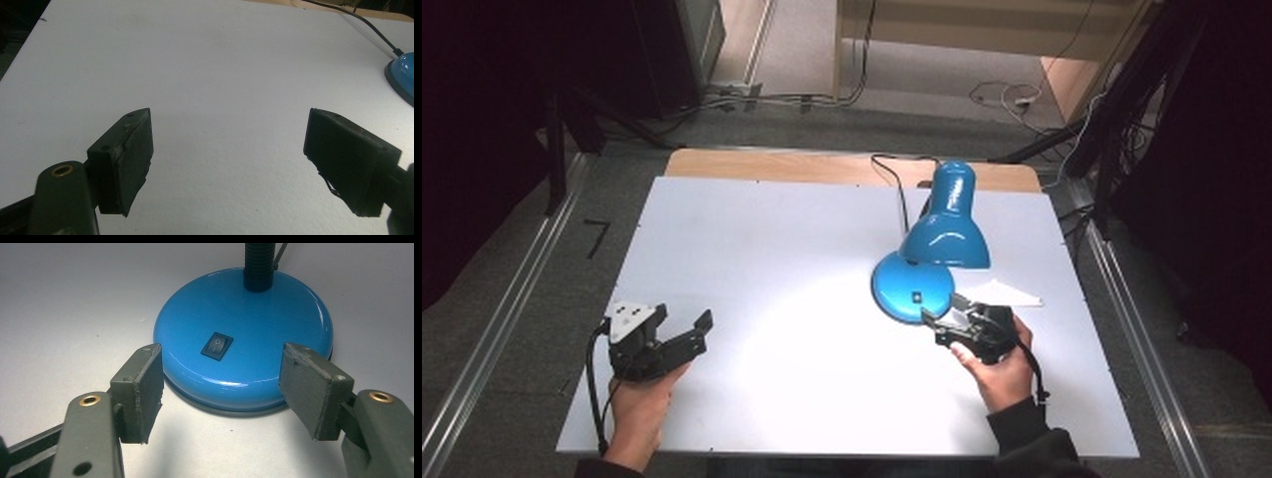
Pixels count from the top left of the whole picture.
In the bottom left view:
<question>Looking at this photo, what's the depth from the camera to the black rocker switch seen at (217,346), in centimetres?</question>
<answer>It's 14.6 cm away.</answer>
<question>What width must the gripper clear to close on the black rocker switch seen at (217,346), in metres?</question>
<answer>I'd put it at 0.015 m.</answer>
